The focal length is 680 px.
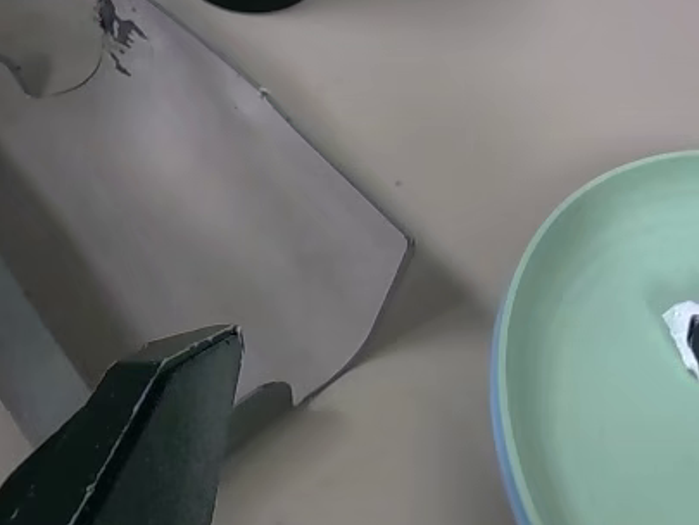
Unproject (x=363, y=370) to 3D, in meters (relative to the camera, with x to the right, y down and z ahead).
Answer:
(0.004, 0.031, 0.197)

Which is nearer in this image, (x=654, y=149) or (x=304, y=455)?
(x=304, y=455)

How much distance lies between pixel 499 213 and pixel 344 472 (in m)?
0.107

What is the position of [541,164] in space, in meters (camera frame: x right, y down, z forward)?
(0.072, -0.037, 0.252)

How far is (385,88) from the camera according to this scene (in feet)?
0.864

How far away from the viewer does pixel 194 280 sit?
20.9cm

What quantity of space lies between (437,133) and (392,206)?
0.134 feet

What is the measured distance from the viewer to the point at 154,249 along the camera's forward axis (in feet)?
0.703

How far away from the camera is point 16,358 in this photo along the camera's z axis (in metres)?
0.185

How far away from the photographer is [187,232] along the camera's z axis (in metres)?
0.219

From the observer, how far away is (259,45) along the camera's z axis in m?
0.268

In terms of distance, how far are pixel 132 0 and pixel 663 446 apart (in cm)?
23.4

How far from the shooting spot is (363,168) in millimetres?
239

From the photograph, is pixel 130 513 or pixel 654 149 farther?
pixel 654 149

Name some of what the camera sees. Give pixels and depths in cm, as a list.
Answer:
- mint green plate (656, 358): 20.1 cm

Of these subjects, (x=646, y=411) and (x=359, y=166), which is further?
(x=359, y=166)

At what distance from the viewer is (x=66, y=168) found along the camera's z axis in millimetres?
228

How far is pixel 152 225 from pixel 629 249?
0.153m
